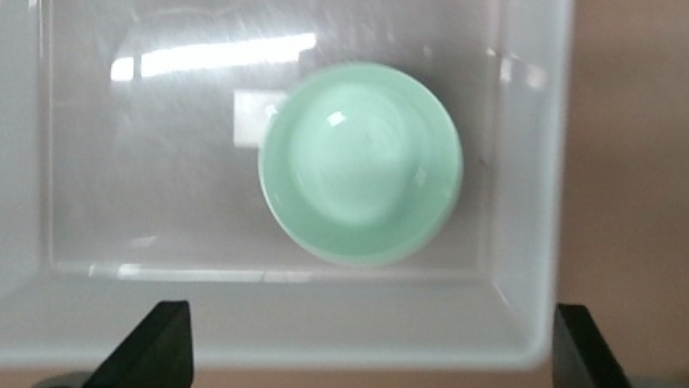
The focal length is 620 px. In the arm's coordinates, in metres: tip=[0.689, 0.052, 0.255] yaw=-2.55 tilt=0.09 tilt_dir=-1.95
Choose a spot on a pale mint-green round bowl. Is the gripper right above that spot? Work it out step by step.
Pale mint-green round bowl: at (362, 153)
Spot straight below the gripper: (368, 187)
Error right in the image ≈ -0.004 m
Error up in the image ≈ 0.023 m
Image right, in the arm's axes = (cos(yaw), sin(yaw)) = (cos(-2.55), sin(-2.55)) = (-0.830, -0.558)
Image up, in the arm's axes = (-sin(yaw), cos(yaw)) = (0.558, -0.830)
Move = error right × image right + error up × image up = -0.004 × (-0.830, -0.558) + 0.023 × (0.558, -0.830) = (0.016, -0.017) m
Target = tip + move = (0.689, 0.052) + (0.016, -0.017) = (0.705, 0.035) m
Distance to move = √(0.016² + (-0.017)²) = 0.023 m
Lined up (within 0.02 m)? 0.023 ≥ 0.02, so no
